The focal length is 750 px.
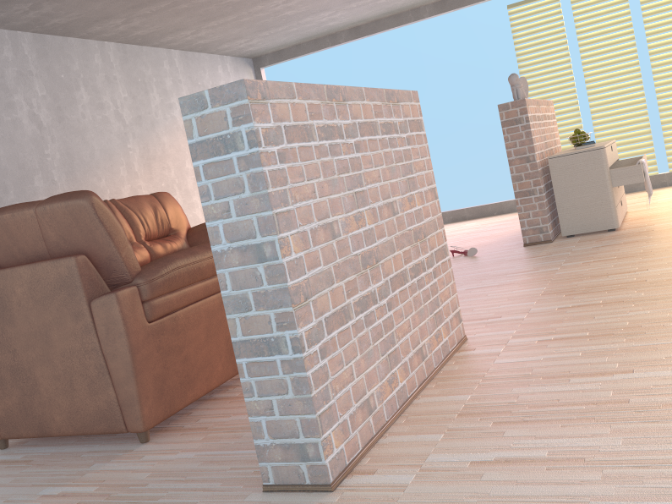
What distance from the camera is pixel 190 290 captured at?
2.84m

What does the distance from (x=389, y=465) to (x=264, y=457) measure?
333mm

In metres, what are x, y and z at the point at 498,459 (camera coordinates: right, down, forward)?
(0.41, 0.52, 1.91)

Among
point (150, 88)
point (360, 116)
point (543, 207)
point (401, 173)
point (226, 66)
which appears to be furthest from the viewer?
point (226, 66)

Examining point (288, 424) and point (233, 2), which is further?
point (233, 2)

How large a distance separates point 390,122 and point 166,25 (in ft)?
15.6

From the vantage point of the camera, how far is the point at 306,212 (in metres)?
2.01

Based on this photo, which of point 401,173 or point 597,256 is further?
point 597,256

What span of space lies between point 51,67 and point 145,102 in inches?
47.5

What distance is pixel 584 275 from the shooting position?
13.3 feet

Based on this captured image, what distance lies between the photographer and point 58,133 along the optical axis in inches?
244

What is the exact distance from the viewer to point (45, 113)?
20.0 ft

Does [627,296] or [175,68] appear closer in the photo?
[627,296]

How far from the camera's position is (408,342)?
101 inches

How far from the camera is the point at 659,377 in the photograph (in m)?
2.27

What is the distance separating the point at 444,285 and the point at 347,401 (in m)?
1.06

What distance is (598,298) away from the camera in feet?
11.3

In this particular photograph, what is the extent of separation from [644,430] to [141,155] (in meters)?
6.03

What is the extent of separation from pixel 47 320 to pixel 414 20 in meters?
6.83

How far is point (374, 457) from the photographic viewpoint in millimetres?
2079

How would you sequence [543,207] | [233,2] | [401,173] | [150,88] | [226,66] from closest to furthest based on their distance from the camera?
1. [401,173]
2. [543,207]
3. [233,2]
4. [150,88]
5. [226,66]

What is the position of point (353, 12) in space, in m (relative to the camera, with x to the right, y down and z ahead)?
(0.19, -2.56, 7.98)

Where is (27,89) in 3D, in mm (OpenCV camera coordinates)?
(-2499, -1318, 5967)
